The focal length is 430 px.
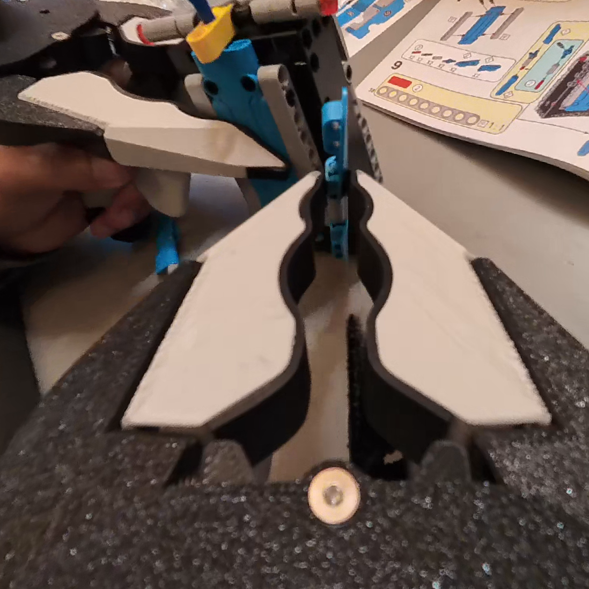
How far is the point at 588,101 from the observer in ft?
0.532

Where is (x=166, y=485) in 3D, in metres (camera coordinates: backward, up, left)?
(-0.064, -0.024, 0.016)

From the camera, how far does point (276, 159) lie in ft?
0.504

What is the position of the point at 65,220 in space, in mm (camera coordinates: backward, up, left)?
(-259, 46, 128)

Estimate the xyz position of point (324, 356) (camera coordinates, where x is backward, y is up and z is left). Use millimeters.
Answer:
(-201, -25, -15)

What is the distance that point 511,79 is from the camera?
194mm

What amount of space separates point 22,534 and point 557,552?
0.202 feet

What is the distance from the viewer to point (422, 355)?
0.074 metres

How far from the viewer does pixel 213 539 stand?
0.055 meters

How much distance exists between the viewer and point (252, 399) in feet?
0.235

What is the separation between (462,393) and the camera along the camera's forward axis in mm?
69

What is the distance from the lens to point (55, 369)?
0.899 feet

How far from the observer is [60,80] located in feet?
0.543
